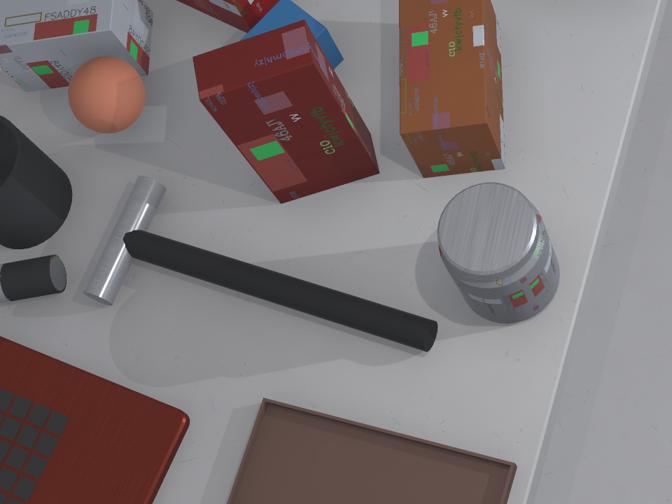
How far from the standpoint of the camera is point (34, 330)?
1.151m

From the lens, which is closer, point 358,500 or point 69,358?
point 358,500

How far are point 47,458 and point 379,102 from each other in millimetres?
400

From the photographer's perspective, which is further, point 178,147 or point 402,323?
point 178,147

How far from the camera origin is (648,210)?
1943mm

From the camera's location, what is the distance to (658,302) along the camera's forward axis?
6.193ft

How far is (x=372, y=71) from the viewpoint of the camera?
1.152 meters

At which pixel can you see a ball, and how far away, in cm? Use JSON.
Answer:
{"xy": [106, 94], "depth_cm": 114.9}

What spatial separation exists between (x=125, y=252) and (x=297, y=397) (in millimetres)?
198

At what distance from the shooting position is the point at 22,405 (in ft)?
3.647

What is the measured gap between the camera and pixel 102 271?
3.682 feet

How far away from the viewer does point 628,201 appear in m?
1.957

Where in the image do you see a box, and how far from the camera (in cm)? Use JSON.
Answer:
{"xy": [451, 86], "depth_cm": 103.0}

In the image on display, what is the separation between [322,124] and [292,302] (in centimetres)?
14.3

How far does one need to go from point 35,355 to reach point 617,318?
1.003 m

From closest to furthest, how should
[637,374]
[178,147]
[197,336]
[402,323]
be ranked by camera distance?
1. [402,323]
2. [197,336]
3. [178,147]
4. [637,374]

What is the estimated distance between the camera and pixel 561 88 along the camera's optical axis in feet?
3.590

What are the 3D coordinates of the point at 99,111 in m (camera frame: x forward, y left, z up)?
(1.153, 0.202, 0.120)

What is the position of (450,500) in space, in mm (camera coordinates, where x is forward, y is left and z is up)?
(990, -84, -181)
